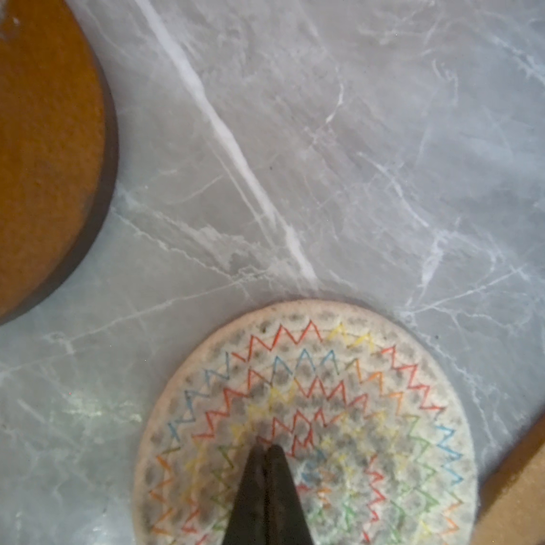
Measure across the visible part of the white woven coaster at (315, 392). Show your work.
Physical size ≈ 10.3 cm
Edges: (142, 436), (471, 436)
Size in pixels = 471 - 142 = 329 px
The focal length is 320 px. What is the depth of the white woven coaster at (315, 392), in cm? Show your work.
Distance from the camera = focal length · physical size / size in pixels = 320 · 10.3 / 329 = 10.0 cm
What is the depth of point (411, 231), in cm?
11.0
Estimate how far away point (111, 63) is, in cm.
10.0
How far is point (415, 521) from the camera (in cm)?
10.0
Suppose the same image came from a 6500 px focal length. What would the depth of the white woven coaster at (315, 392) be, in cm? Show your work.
Distance from the camera = focal length · physical size / size in pixels = 6500 · 10.3 / 329 = 203.5 cm
